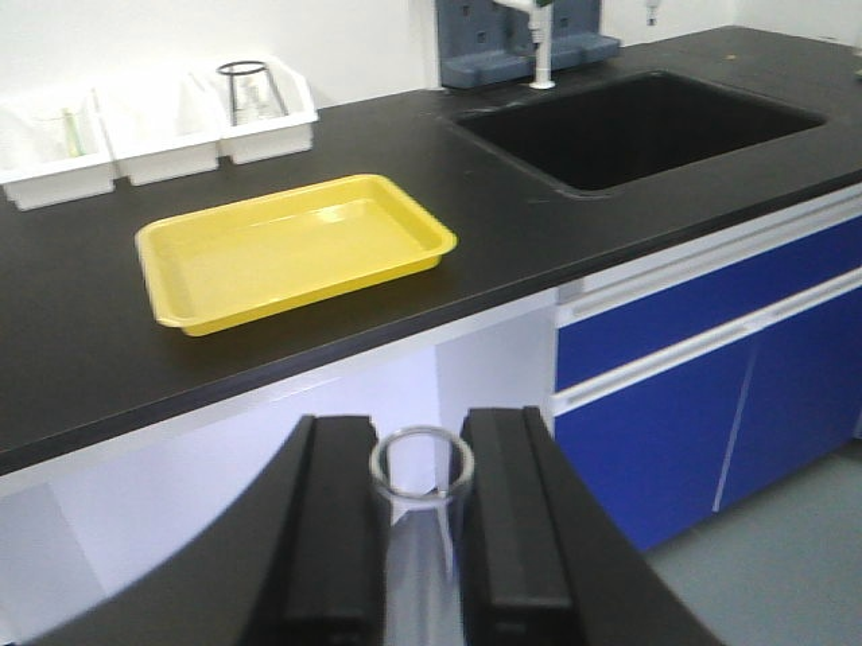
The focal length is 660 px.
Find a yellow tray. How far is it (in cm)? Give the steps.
Location: (229, 265)
Edges: (146, 286), (430, 215)
Size in pixels = √((430 − 146)² + (286 − 215)²) = 293 px
Real size ≈ 33.4 cm
Depth = focal length × real size / size in pixels = 660 × 33.4 / 293 = 75.2 cm
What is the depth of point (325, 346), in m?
0.659
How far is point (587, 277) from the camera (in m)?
0.803
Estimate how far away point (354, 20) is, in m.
1.272
